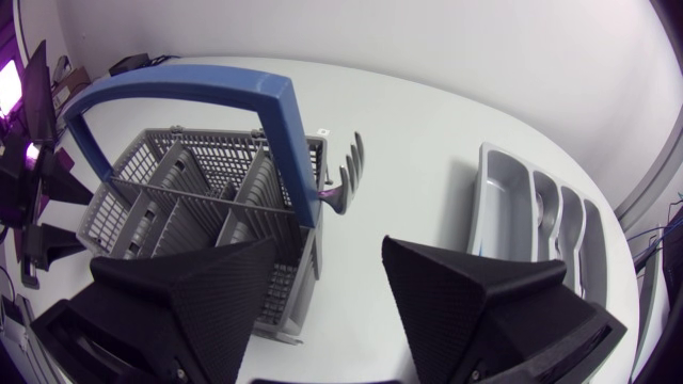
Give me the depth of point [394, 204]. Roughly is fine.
30 cm from the camera.
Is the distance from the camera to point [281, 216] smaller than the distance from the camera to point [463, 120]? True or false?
true
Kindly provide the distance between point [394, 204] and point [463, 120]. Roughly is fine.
Somewhere around 27 cm.
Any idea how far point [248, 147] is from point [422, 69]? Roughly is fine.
Estimated: 47 cm.
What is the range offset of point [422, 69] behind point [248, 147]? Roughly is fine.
by 29 cm
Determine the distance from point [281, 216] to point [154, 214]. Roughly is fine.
14 cm or so.
